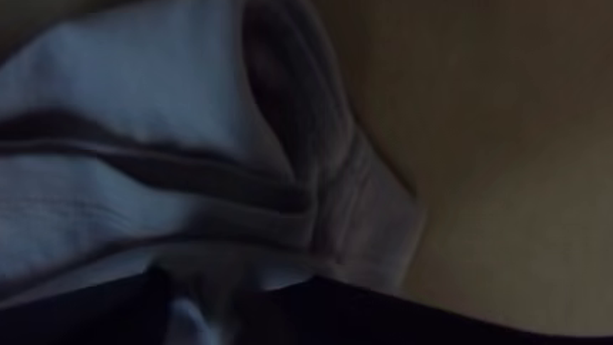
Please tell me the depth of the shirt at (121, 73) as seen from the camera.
Relative to the camera, the shirt at (121, 73) sits at a depth of 8.3 centimetres.
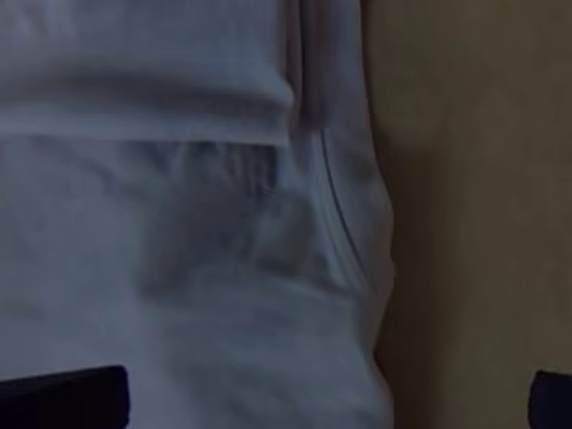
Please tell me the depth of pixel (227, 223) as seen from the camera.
Relative to the camera, pixel (227, 223) sits at a depth of 26.5 centimetres.
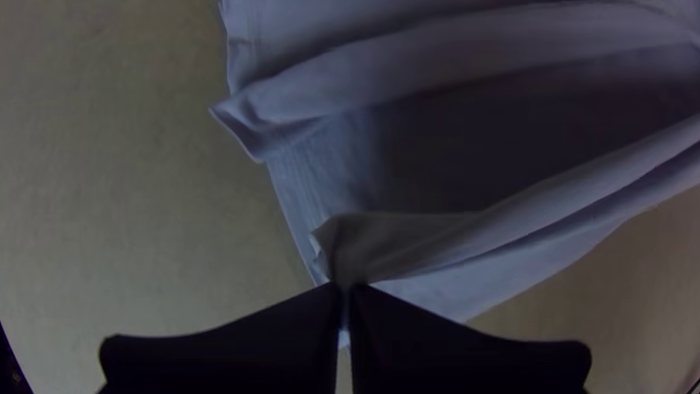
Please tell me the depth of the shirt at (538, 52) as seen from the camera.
Relative to the camera, the shirt at (538, 52) sits at a depth of 18.4 centimetres.
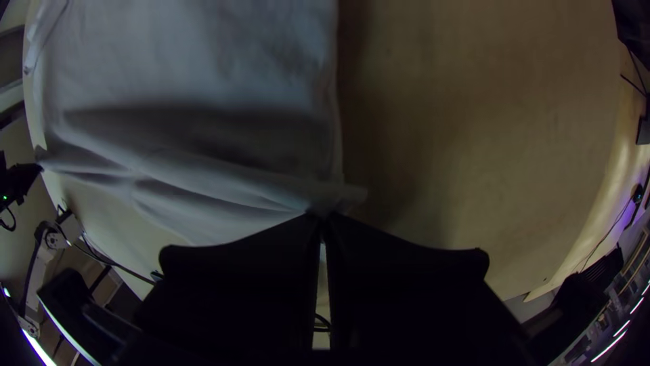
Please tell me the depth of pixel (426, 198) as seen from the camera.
Relative to the camera, pixel (426, 198) sits at a depth of 15.0 centimetres.
